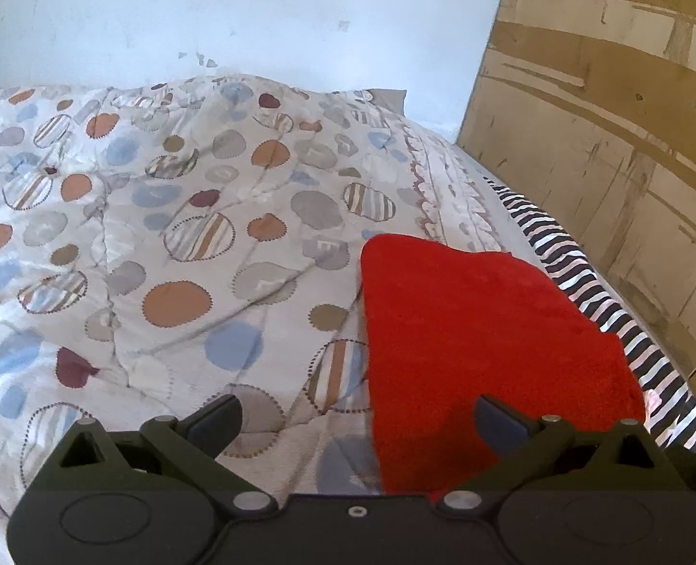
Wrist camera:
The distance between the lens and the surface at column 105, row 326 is 10.3 inches.
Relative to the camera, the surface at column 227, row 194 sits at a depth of 17.4 inches.
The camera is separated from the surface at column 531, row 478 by 2.5 inches.
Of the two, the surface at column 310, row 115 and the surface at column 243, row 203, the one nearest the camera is the surface at column 243, row 203.
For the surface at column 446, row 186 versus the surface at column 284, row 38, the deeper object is the surface at column 284, row 38.
